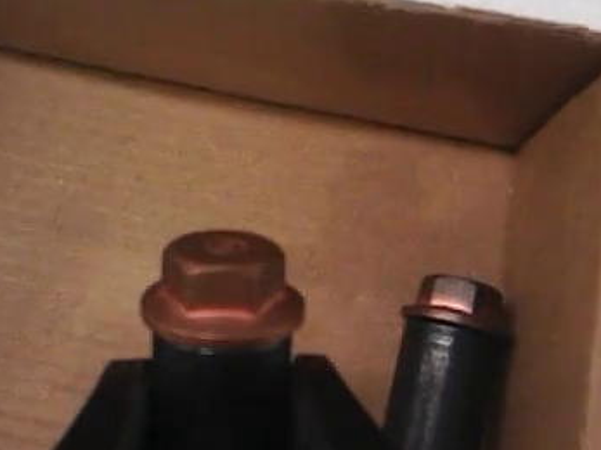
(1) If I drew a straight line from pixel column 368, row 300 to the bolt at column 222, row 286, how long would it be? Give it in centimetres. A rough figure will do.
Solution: They're about 12 centimetres apart.
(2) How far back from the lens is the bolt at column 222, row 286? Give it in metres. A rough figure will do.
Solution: Roughly 0.10 metres.
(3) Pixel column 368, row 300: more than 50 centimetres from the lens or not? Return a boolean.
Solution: false
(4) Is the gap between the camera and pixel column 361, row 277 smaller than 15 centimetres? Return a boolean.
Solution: false
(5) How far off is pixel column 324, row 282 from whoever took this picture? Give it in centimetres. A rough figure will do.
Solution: I'd say 22 centimetres.
